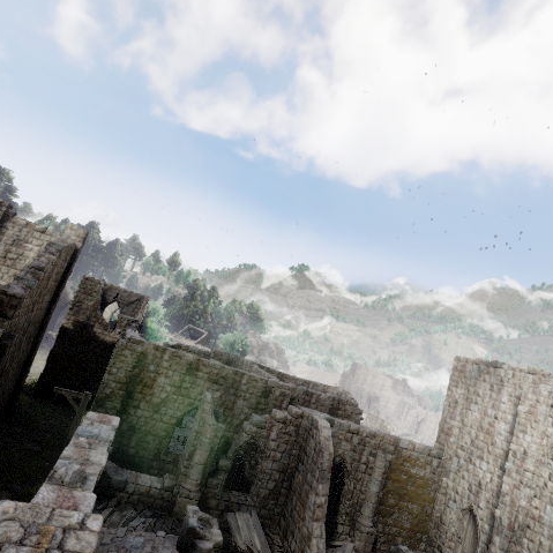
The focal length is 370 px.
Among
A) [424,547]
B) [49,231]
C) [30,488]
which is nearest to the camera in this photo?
[30,488]

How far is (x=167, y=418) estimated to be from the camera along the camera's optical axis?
21184mm

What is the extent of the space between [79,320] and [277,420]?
21.9 m

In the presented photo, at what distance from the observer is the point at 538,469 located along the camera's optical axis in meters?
17.9

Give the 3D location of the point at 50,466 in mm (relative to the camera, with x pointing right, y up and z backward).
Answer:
(-11651, -9852, -18760)

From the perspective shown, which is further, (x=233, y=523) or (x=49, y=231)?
(x=49, y=231)

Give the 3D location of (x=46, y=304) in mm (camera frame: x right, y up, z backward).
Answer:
(-15157, -1897, -24149)

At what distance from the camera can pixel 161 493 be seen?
17404mm

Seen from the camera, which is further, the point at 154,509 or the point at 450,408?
the point at 450,408

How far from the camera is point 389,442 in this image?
21428 millimetres

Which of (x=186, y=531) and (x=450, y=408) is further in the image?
(x=450, y=408)

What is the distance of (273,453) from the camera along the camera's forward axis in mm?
19244

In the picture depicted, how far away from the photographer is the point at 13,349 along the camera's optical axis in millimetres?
19777

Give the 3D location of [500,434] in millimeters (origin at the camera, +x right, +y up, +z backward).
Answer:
(12213, -8696, -20224)

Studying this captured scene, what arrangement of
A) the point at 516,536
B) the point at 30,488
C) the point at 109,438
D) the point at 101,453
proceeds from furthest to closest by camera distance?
1. the point at 516,536
2. the point at 30,488
3. the point at 109,438
4. the point at 101,453

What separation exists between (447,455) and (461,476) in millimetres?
1269

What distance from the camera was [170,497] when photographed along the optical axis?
57.5 ft

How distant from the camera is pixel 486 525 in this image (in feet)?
63.0

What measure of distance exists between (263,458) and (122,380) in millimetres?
8765

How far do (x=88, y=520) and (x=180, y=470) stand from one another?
14575 millimetres

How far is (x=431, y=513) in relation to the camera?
21989 millimetres

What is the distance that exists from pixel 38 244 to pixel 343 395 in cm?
2740

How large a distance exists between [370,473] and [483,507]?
599 centimetres
